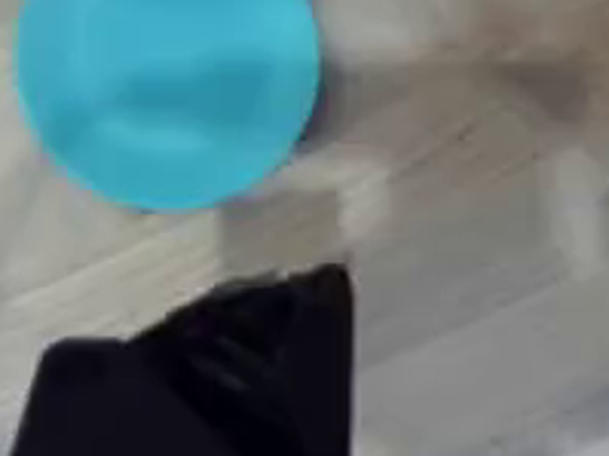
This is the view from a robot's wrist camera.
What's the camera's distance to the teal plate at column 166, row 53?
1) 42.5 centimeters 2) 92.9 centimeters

1

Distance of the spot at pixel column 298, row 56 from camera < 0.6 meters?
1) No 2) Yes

2

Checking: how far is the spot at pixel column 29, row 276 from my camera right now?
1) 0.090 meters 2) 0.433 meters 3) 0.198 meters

2

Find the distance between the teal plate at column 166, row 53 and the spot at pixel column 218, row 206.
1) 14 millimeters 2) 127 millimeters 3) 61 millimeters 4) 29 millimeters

3

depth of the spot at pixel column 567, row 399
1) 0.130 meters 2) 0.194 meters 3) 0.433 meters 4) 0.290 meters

3

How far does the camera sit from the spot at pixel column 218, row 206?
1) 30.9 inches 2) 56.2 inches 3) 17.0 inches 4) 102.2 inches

3

